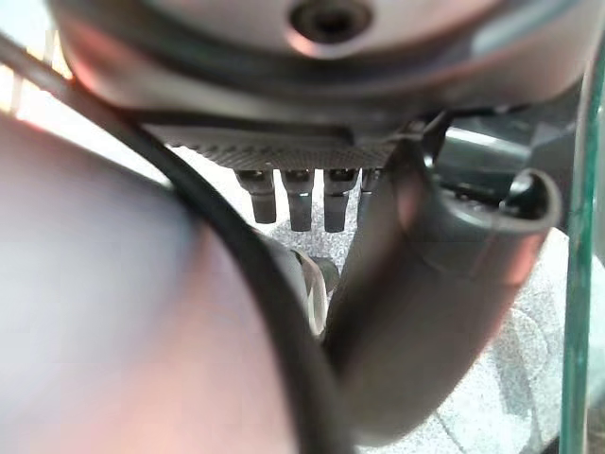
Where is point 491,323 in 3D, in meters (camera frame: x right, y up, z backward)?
(0.038, -0.019, -0.063)

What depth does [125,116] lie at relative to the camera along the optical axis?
63 mm

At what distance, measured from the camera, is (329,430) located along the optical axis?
7.1 centimetres

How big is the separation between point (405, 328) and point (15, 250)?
0.255ft

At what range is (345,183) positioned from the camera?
13.4cm

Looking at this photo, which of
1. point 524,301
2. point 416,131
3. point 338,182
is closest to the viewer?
point 416,131

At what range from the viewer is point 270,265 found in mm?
77

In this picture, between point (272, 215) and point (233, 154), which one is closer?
point (233, 154)

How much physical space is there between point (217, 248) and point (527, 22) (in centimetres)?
7.1

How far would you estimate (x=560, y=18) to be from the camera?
43 mm

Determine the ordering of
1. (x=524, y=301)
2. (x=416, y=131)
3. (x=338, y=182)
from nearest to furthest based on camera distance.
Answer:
(x=416, y=131), (x=338, y=182), (x=524, y=301)

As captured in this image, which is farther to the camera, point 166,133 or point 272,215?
point 272,215

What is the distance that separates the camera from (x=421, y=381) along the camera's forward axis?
72 mm

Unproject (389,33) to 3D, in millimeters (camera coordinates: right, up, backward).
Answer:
(11, 32, -45)

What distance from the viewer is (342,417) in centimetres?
7.8

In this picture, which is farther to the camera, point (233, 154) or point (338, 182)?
point (338, 182)

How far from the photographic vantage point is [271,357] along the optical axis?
68mm

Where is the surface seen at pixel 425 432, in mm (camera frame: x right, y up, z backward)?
(191, -344, -508)

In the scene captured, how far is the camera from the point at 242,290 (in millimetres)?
68

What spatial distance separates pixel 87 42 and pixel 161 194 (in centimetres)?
3.0

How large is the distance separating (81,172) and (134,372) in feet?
0.15

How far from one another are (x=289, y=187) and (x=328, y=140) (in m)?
0.08

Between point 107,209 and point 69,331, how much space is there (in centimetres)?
2.6
